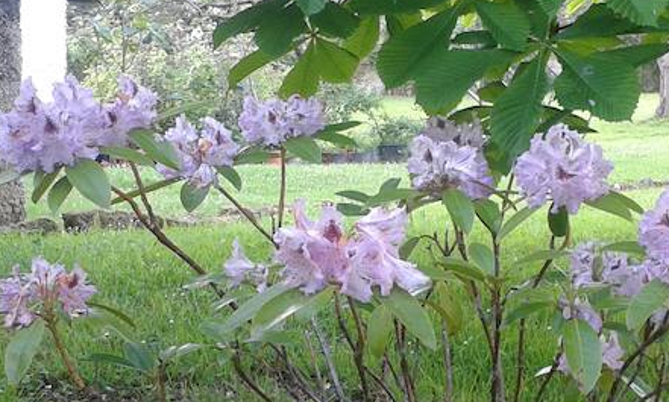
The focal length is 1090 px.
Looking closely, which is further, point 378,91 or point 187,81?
point 378,91

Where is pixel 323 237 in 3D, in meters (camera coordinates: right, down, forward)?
(-0.01, 0.04, 1.33)

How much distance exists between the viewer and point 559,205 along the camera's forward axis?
5.01ft

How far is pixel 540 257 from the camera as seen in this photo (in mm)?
1575

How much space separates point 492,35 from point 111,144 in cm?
58

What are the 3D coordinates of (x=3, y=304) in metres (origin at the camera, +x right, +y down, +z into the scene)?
(-0.52, 0.16, 1.75)

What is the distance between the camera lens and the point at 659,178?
10508mm

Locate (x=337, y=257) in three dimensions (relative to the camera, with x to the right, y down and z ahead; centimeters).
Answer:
(0, 7, 133)

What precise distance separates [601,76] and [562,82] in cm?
5

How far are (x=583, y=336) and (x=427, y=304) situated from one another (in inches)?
13.8

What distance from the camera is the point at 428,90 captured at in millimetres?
1461

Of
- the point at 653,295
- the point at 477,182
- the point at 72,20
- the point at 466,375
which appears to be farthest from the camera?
the point at 72,20

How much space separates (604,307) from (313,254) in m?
0.44

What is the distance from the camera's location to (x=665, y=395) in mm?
2684

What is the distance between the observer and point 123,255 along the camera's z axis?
5.07 m

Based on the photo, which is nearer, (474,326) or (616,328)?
(616,328)

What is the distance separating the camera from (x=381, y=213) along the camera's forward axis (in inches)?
56.3

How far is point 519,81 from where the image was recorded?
1.47m

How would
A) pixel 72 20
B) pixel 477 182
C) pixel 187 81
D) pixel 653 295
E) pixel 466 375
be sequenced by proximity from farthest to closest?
pixel 72 20
pixel 187 81
pixel 466 375
pixel 477 182
pixel 653 295

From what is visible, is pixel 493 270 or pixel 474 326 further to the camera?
pixel 474 326

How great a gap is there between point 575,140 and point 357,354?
470mm

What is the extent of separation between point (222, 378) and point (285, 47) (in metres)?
1.68

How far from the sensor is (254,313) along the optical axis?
52.3 inches
